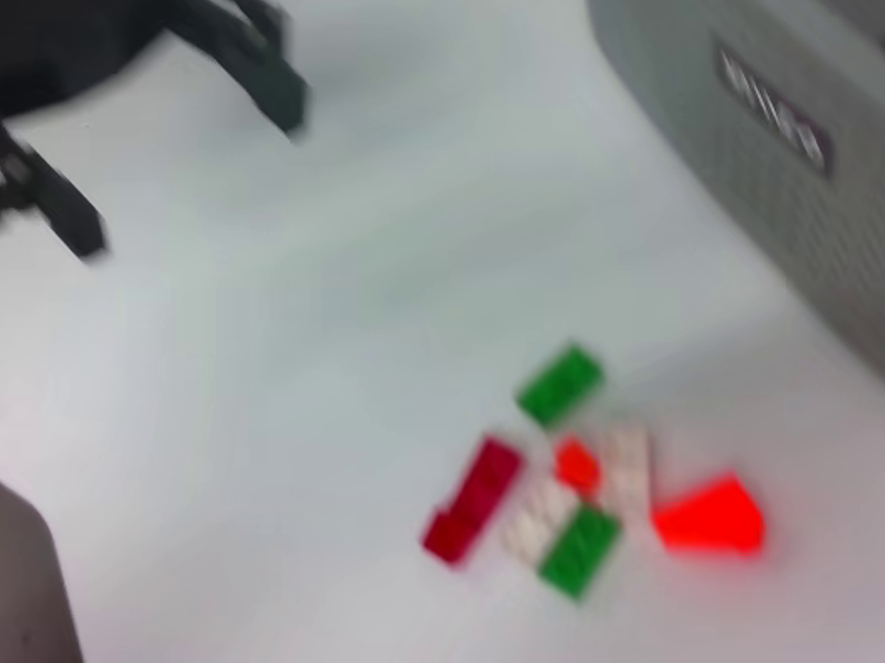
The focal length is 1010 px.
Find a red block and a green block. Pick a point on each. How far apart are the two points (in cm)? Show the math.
Red block: pixel (719, 519), depth ≈ 32.9 cm
Green block: pixel (570, 563), depth ≈ 34.3 cm
Gap in the image plane ≈ 4.9 cm
Depth gap = 34.3 - 32.9 = 1.4 cm
Total distance = √(gap in the image plane² + depth gap²) = √(4.9² + 1.4²) = 5.1 cm
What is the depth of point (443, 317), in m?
0.41
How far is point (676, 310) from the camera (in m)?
0.38
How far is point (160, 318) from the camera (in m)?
0.46
